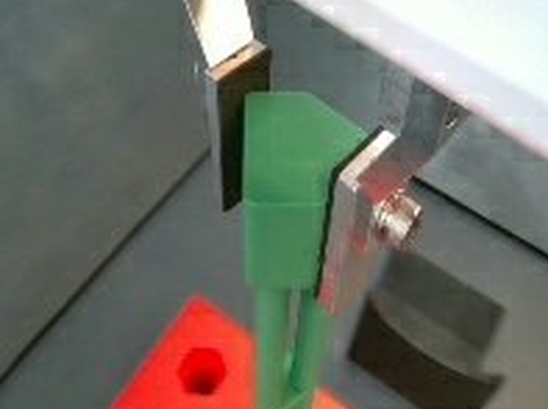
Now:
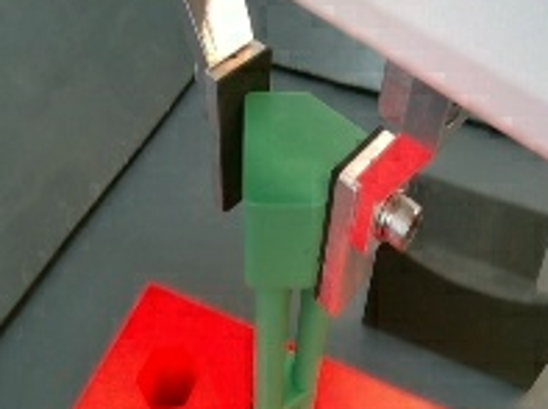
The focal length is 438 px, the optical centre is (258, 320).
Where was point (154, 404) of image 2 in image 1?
[190, 389]
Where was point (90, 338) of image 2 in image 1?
[142, 319]
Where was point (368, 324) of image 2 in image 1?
[351, 360]
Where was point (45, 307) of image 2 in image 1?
[109, 285]
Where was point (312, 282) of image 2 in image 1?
on the gripper
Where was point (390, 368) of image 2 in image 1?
[364, 399]
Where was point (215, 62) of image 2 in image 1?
moved
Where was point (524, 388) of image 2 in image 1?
out of view
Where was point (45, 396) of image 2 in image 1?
[105, 356]
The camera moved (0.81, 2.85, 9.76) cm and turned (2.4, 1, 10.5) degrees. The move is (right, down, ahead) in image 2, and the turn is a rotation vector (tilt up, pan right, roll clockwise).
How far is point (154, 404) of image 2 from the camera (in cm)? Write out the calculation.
In image 1: (190, 389)
Lens distortion: small, but non-square pixels can throw off triangulation
Estimated depth ≈ 27.2 cm
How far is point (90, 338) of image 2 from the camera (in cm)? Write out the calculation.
In image 1: (142, 319)
Lens distortion: small
With the camera's turn undone = (142, 319) rotated by (-2.4, -1, -10.5) degrees = (137, 359)
Disparity in x = 137 − 90 = 47 px
Pixels from centre = 137 − 258 = -121 px
Depth = (focal length × move right − pixels from centre × move ahead) / disparity = (438 × 0.81 − (-121) × 9.76) / 47 = (354.78 − (-1180.96)) / 47 = 1535.74 / 47 = 32.7 cm
